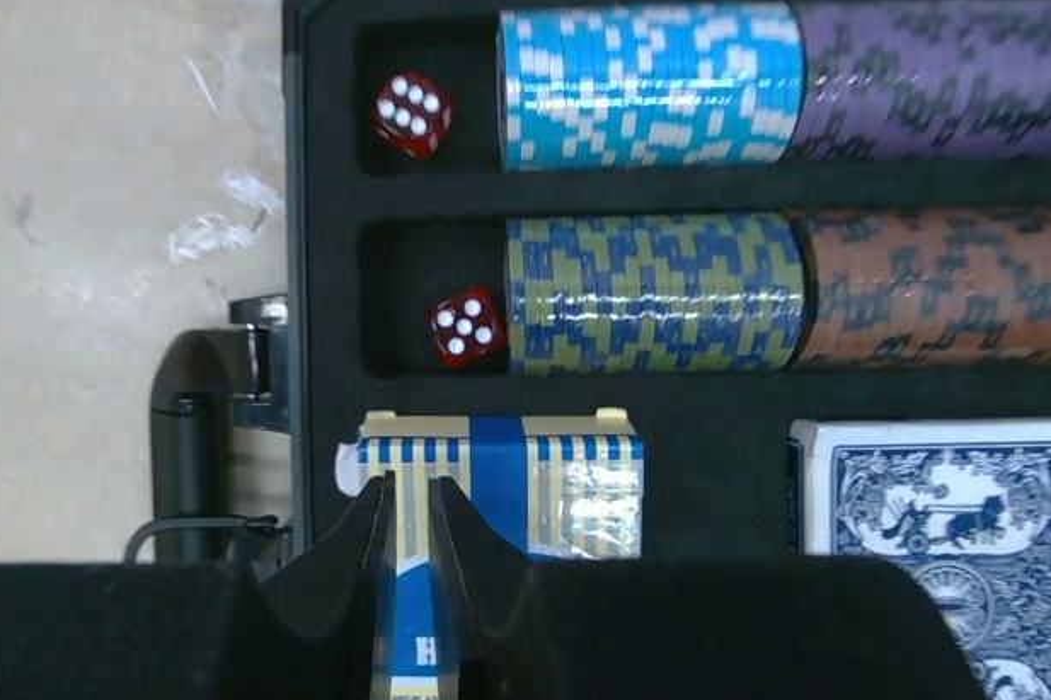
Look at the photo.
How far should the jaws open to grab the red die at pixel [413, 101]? It measures about 2.0 centimetres.
